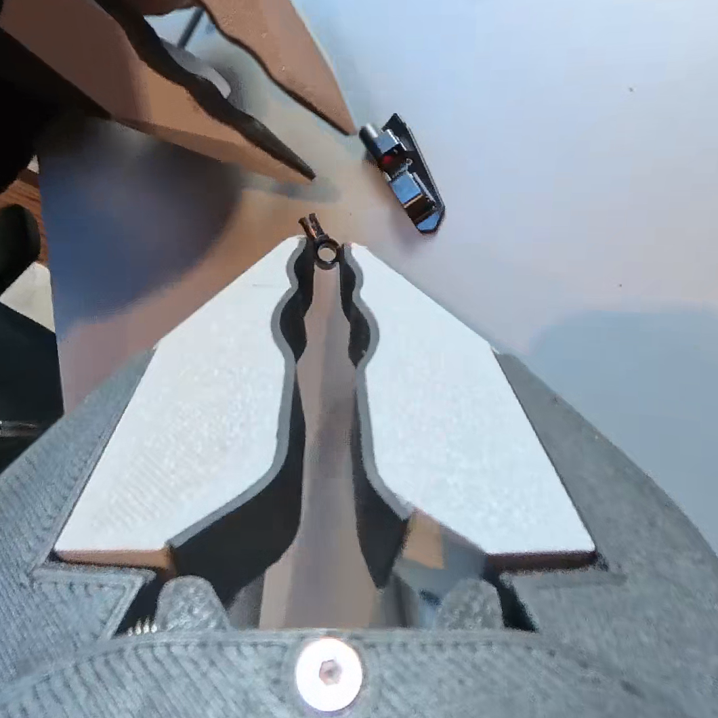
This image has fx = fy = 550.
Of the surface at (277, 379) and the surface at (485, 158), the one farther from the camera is the surface at (485, 158).
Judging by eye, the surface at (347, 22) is 0.202m from the camera.
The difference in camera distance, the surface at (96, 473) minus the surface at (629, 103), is -0.070m.
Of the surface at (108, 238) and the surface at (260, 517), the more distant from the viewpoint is the surface at (108, 238).
